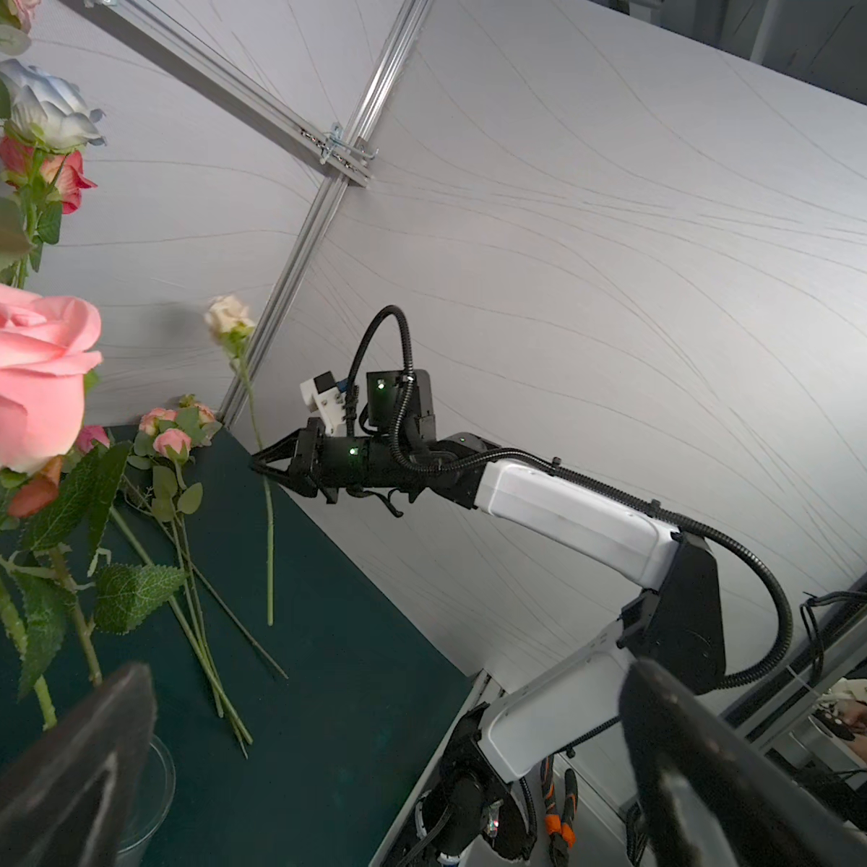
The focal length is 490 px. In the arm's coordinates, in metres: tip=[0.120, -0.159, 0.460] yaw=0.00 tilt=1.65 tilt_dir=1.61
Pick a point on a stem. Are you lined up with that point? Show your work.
Stem: at (58, 561)
Going straight down, the gripper lands: below the image
Offset right in the image ≈ -0.095 m
Offset up in the image ≈ 0.104 m
Image right, in the arm's axes = (cos(yaw), sin(yaw)) = (cos(0.00), sin(0.00)) = (1.000, 0.000)
Image up, in the arm's axes = (-sin(yaw), cos(yaw)) = (0.000, 1.000)
Move = offset right * image right + offset up * image up = -0.095 * (1.000, 0.000) + 0.104 * (0.000, 1.000) = (-0.095, 0.104) m
Goal = tip + move = (0.120, -0.159) + (-0.095, 0.104) = (0.025, -0.055) m
Distance to move = sqrt((-0.095)^2 + 0.104^2) = 0.141 m
Lined up (within 0.02 m)? 0.141 >= 0.02, so no
